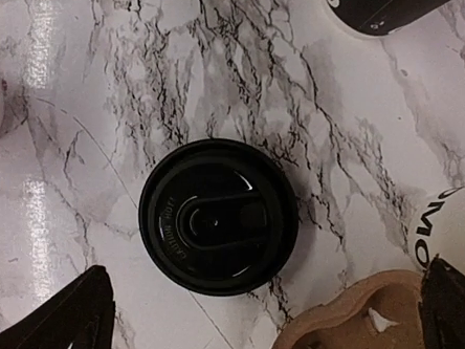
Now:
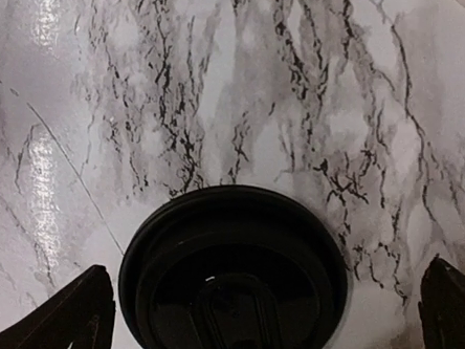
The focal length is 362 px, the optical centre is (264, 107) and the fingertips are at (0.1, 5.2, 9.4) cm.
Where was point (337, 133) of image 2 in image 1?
[271, 122]
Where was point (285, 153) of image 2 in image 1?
[239, 136]
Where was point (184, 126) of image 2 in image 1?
[176, 124]
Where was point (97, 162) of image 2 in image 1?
[122, 151]
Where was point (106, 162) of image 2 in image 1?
[127, 151]
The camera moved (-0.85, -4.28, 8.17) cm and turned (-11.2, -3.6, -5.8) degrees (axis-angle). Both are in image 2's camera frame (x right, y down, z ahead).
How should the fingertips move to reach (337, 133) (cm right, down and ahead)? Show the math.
Same point in image 1: (271, 122)
Lens distortion: small
Corrected for the turn = (271, 122) rotated by (11.2, 3.6, 5.8) degrees = (296, 53)
Disparity in y = 53 - 133 = -80 px
Pixels from centre = 53 - 107 = -54 px
Depth = (focal length * move down - pixels from centre * move ahead) / disparity = (362 * (-4.28) - (-54) * 8.17) / (-80) = (-1549.36 - (-441.18)) / (-80) = -1108.18 / (-80) = 13.9 cm
Right of the camera = (x - centre x) * depth / focal length = (337 - 264) * 13.9 / 362 = 2.8 cm
Down from the camera = (y - centre y) * depth / focal length = (133 - 107) * 13.9 / 362 = 1.0 cm
Offset = (right, down, depth) - fingertips = (2.8, 1.0, 13.9) - (0.1, 5.2, 9.4) = (2.7, -4.2, 4.5) cm
If I closed now, would that point be between the fingertips? no
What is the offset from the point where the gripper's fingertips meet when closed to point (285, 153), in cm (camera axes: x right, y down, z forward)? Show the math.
Same point in image 1: (239, 136)
Lens distortion: small
Corrected for the turn = (239, 136) rotated by (11.2, 3.6, 5.8) degrees = (263, 64)
Disparity in y = 64 - 153 = -89 px
Pixels from centre = 64 - 107 = -43 px
Depth = (focal length * move down - pixels from centre * move ahead) / disparity = (362 * (-4.28) - (-43) * 8.17) / (-89) = (-1549.36 - (-351.31)) / (-89) = -1198.05 / (-89) = 13.5 cm
Right of the camera = (x - centre x) * depth / focal length = (285 - 264) * 13.5 / 362 = 0.8 cm
Down from the camera = (y - centre y) * depth / focal length = (153 - 107) * 13.5 / 362 = 1.7 cm
Offset = (right, down, depth) - fingertips = (0.8, 1.7, 13.5) - (0.1, 5.2, 9.4) = (0.7, -3.5, 4.1) cm
If I closed now, would that point be between the fingertips? no
